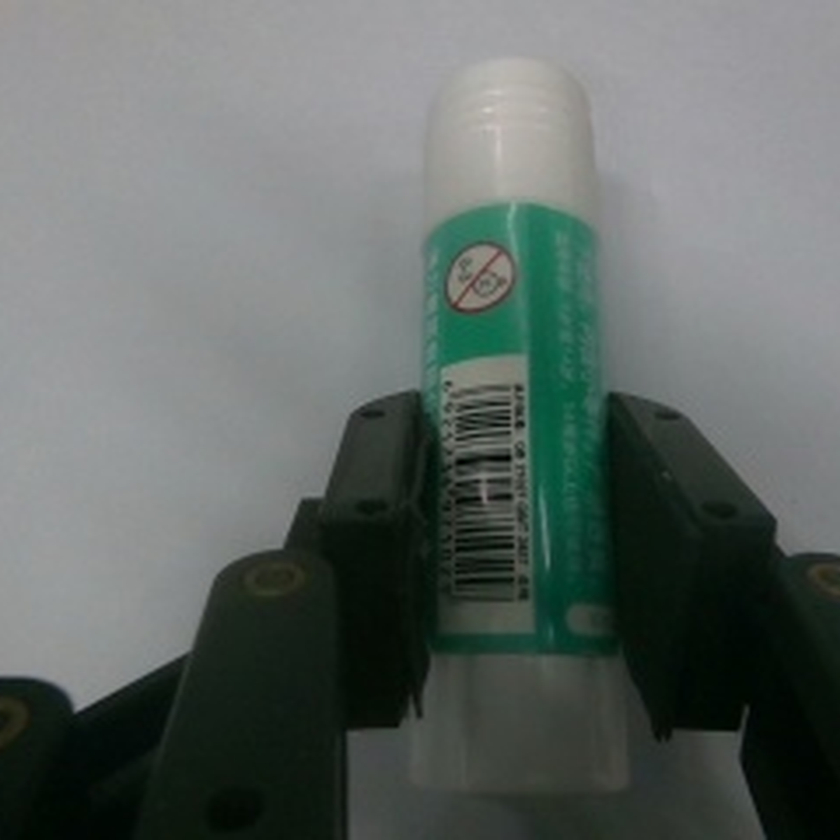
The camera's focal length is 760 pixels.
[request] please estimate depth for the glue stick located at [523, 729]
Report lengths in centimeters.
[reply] 7.1 cm or so.
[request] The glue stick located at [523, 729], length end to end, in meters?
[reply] 0.082 m.
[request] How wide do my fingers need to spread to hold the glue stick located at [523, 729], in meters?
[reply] Maybe 0.018 m.
